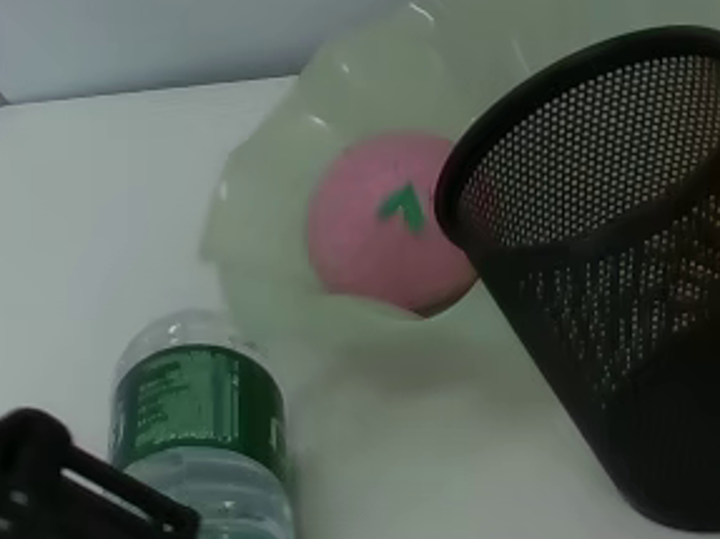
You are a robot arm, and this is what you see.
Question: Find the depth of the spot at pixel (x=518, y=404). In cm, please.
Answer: It's 48.0cm away.

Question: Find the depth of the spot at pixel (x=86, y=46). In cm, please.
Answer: It's 87.6cm away.

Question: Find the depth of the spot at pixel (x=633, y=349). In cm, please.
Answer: It's 36.7cm away.

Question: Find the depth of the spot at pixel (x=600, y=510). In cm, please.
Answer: It's 42.7cm away.

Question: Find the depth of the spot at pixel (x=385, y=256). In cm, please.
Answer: It's 51.1cm away.

